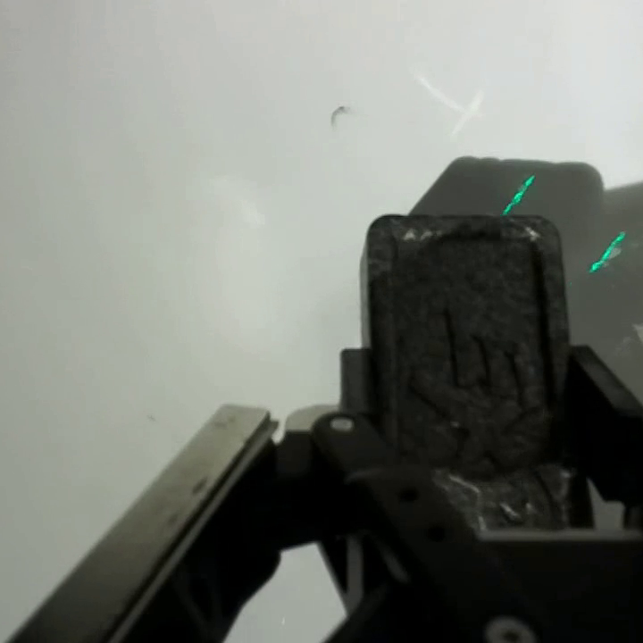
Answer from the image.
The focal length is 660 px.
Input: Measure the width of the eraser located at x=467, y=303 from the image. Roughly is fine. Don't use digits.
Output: Five centimetres
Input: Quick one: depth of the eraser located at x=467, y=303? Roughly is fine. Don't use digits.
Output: Sixteen centimetres
